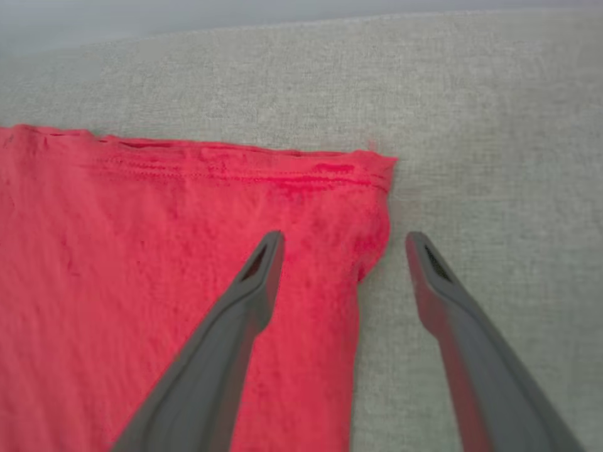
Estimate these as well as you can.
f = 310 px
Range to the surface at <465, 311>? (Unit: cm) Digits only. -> 7
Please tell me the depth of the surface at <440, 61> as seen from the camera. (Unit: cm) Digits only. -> 17
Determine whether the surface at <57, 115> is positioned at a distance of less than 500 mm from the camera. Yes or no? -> Yes.
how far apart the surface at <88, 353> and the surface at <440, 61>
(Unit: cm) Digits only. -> 27
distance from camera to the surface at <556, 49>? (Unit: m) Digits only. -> 0.15
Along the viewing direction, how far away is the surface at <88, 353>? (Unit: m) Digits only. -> 0.19
